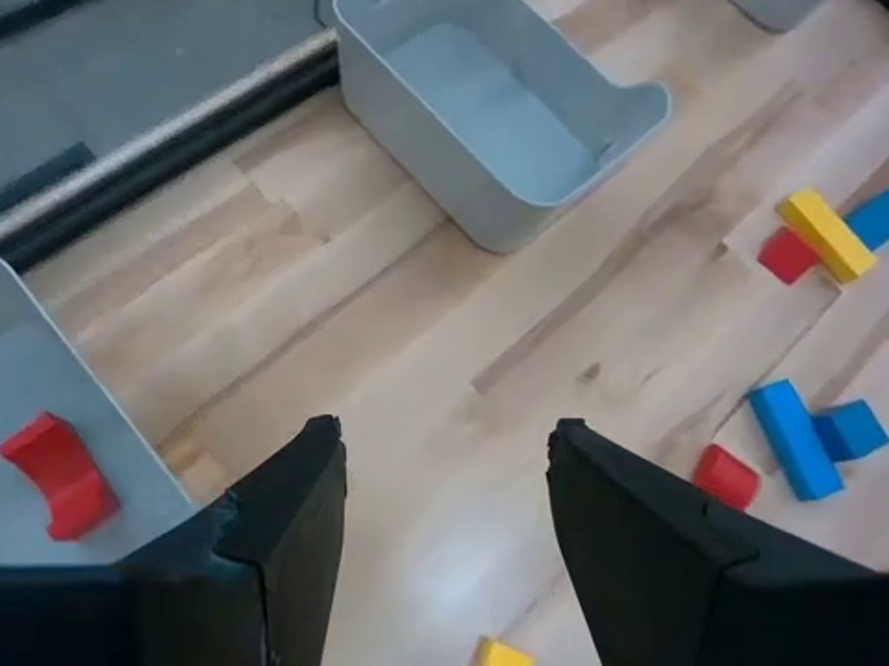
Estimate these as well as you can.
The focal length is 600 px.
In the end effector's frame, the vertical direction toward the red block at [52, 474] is down.
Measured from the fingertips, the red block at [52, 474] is 28.8 cm away.
